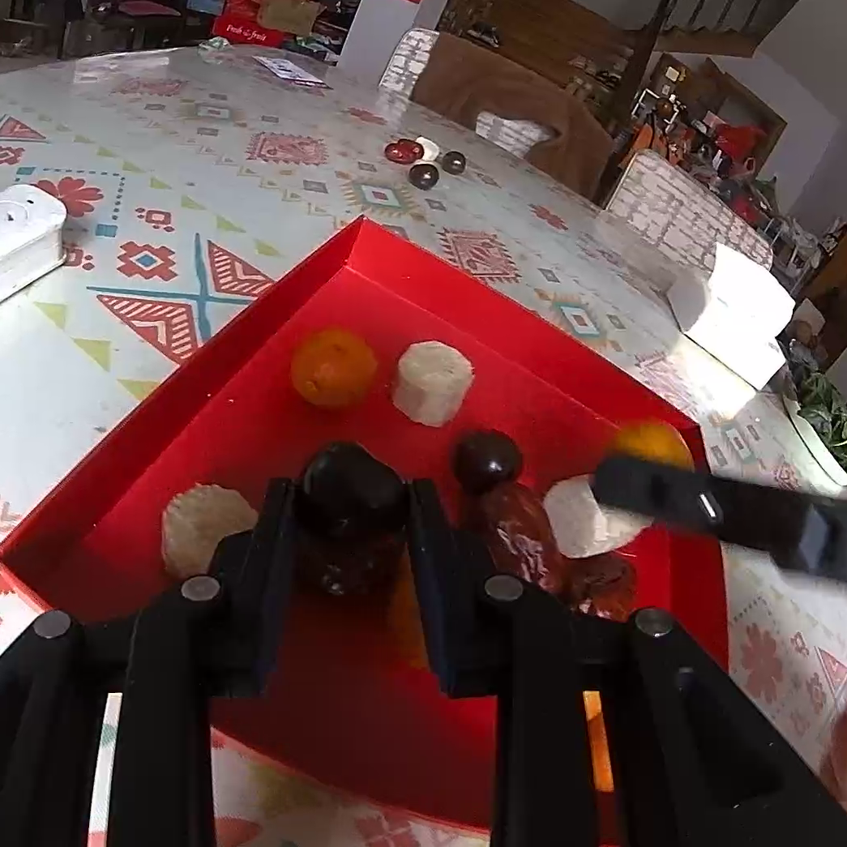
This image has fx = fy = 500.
Dragging both straight at the camera, does the dark round fruit at (x=350, y=484) reach it after the mandarin at (x=332, y=368)?
no
Would a gripper moving from the red date to the dark round fruit at (x=350, y=484) need to go leftward in the frame?
yes
If only the right half of the picture were kept, would the part of the white box at (x=732, y=310) be cropped out?
no
Nudge the red date a little leftward in the picture: are the dark round fruit at (x=350, y=484) and the red date then closer together or further apart?
closer together
